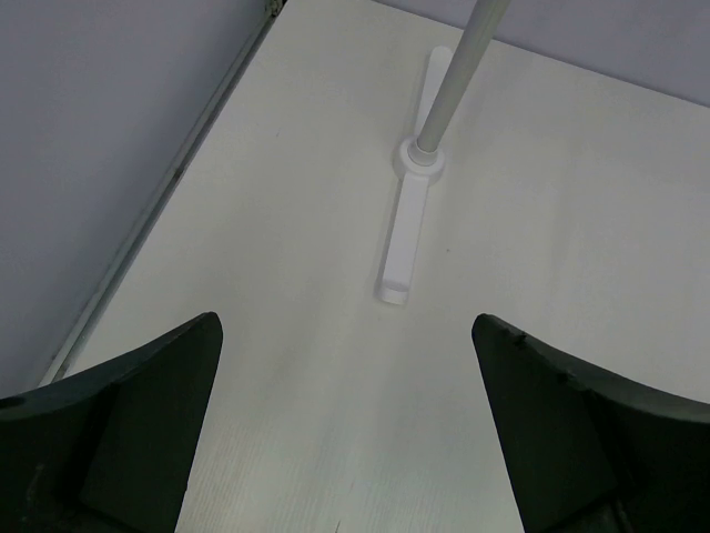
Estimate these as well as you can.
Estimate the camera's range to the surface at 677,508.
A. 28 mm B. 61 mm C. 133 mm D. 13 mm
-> B
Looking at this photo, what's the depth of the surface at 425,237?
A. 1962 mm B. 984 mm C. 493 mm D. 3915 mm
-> C
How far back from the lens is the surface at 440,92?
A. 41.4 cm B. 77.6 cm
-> A
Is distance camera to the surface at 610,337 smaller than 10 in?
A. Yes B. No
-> B
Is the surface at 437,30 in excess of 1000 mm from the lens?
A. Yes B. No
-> B
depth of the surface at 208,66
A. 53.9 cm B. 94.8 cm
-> A
